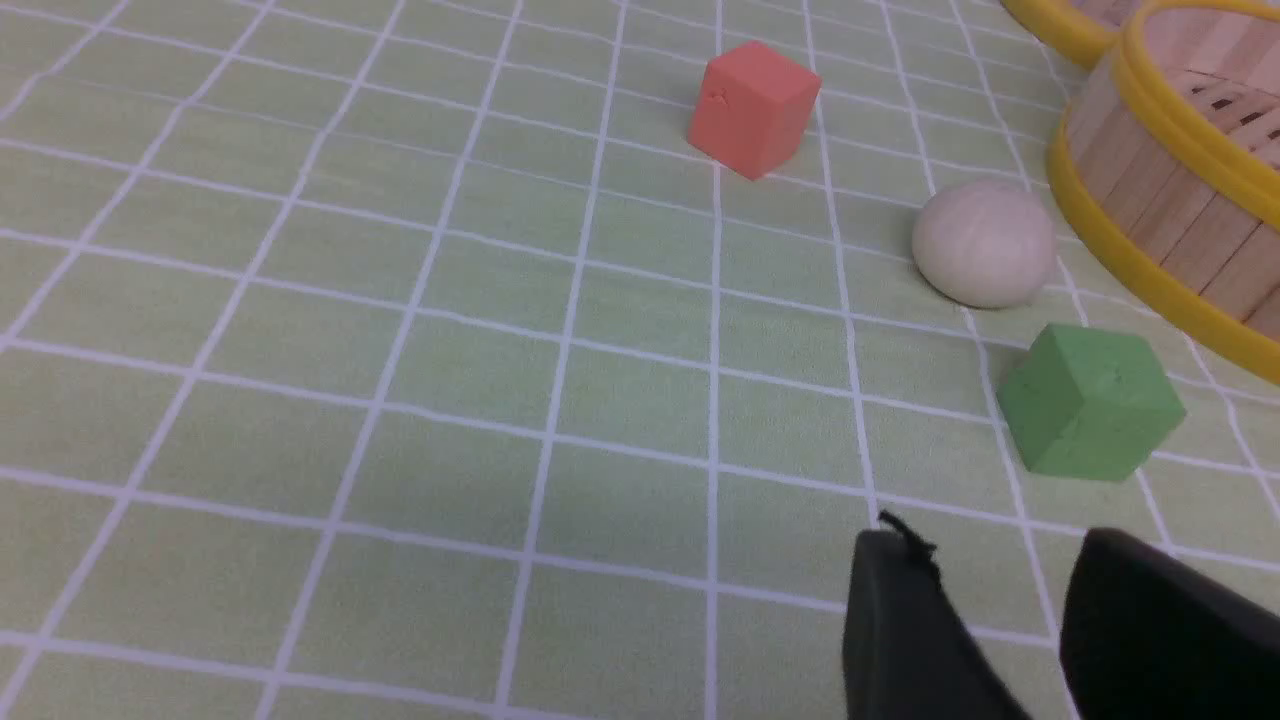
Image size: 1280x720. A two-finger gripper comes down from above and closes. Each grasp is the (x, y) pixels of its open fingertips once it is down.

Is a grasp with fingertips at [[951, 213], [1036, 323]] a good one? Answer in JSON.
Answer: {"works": true}

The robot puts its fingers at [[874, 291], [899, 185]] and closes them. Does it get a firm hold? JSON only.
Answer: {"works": false, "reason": "slips"}

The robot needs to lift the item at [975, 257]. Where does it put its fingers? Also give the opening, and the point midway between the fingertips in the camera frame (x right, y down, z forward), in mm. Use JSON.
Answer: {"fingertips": [[911, 200], [982, 328]], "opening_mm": 72, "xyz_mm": [112, -42, 338]}

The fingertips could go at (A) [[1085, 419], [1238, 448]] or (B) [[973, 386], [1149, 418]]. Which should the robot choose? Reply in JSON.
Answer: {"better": "B", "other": "finger_hits_object"}

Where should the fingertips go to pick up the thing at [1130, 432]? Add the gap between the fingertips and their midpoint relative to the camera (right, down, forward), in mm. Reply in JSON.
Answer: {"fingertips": [[1019, 341], [1126, 511]], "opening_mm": 70, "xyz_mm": [137, 16, 293]}

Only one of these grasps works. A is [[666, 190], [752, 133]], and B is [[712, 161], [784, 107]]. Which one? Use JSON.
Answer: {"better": "B", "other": "finger_hits_object"}

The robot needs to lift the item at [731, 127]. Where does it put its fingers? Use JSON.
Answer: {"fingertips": [[691, 97], [806, 163]]}

